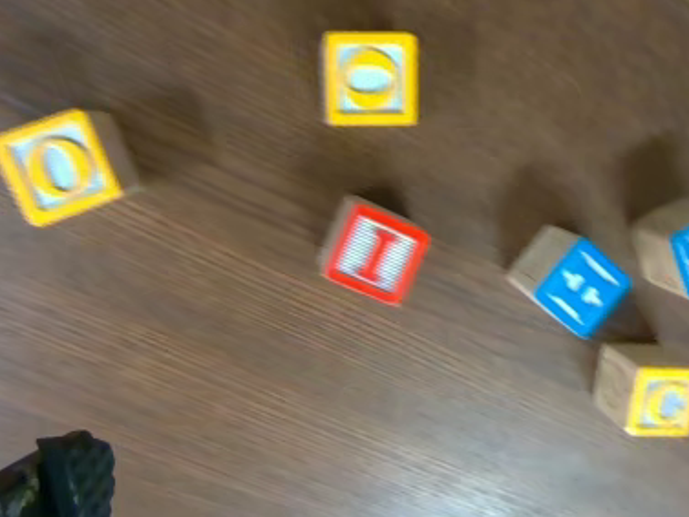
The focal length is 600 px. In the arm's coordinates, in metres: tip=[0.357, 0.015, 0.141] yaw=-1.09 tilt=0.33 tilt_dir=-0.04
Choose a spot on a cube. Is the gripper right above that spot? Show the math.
Cube: pixel (63, 158)
Going straight down, the gripper lands at: (342, 288)
Gap right in the image ≈ -0.090 m
Gap up in the image ≈ 0.047 m
Image right, in the arm's axes = (cos(yaw), sin(yaw)) = (cos(-1.09), sin(-1.09)) = (0.462, -0.887)
Image up, in the arm's axes = (-sin(yaw), cos(yaw)) = (0.887, 0.462)
Move = gap right × image right + gap up × image up = -0.090 × (0.462, -0.887) + 0.047 × (0.887, 0.462) = (0.000, 0.102) m
New position = tip + move = (0.357, 0.015) + (0.000, 0.102) = (0.357, 0.117) m
Length of the move = √(0.000² + 0.102²) = 0.102 m
Lined up (within 0.02 m)? 0.102 ≥ 0.02, so no
